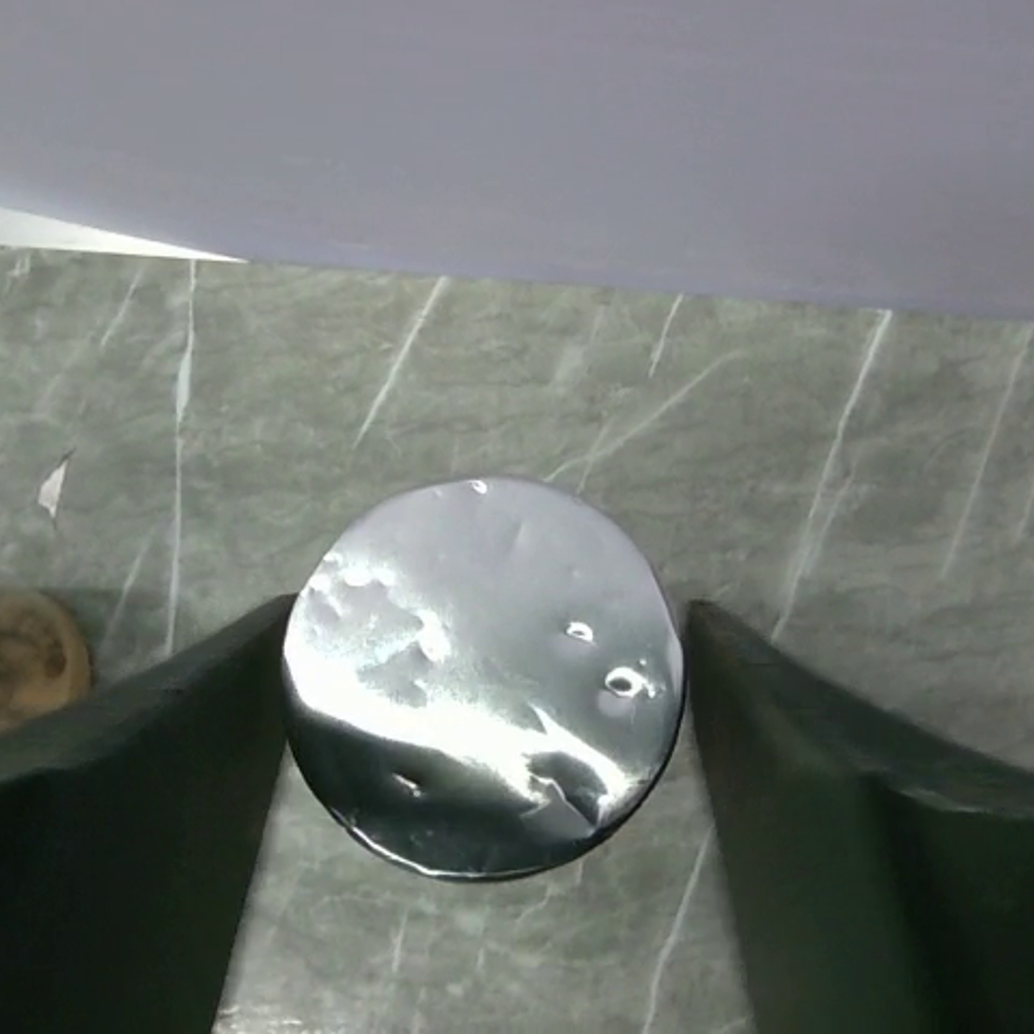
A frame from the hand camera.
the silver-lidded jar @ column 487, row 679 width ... 2.1 in
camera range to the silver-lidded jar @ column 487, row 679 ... 4.6 in
